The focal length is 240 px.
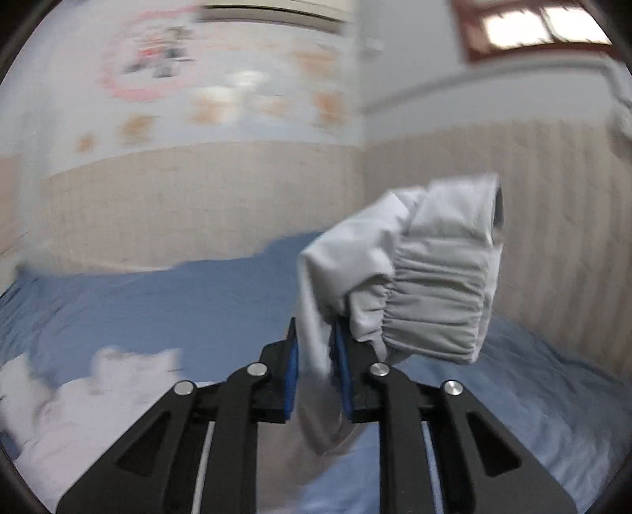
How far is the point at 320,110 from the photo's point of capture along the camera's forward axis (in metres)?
1.334

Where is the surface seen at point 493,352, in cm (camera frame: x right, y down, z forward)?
(52.6, 26.8, 53.5)

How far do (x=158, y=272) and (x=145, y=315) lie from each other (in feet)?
1.504

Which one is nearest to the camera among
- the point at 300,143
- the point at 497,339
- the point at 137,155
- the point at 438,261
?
the point at 438,261

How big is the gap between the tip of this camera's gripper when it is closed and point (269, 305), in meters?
0.733

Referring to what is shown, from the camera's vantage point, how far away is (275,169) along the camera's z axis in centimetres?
135.0

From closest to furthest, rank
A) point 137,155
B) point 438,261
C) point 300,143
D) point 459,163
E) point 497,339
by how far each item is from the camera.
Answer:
point 438,261, point 497,339, point 459,163, point 137,155, point 300,143

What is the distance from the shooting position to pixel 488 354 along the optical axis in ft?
1.745

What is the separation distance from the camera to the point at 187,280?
1017 mm

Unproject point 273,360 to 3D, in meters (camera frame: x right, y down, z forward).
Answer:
(-0.016, 0.037, 0.085)

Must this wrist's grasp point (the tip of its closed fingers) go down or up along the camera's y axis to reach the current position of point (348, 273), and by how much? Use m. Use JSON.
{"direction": "up", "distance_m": 0.031}

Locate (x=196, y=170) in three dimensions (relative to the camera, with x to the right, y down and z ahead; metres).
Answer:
(-0.654, -0.501, 1.167)

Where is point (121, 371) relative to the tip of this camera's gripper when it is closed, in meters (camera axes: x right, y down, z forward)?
(-0.398, 0.189, 0.211)

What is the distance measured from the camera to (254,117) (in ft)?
3.964

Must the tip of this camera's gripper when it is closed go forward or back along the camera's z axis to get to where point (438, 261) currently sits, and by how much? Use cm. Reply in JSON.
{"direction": "back", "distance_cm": 3.4}

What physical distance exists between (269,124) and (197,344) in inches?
48.45

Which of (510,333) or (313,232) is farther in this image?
(313,232)

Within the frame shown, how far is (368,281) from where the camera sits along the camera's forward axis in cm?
9.9

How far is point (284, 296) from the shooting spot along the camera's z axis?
0.896 m

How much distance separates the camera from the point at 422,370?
1.676 feet

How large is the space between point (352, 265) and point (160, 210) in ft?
4.535

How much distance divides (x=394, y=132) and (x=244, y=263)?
1.100 m

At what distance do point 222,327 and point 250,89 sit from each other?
51.23 inches

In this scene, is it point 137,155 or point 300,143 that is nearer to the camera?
point 137,155

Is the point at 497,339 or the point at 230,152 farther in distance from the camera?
the point at 230,152

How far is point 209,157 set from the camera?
1178mm

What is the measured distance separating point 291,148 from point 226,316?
41.54 inches
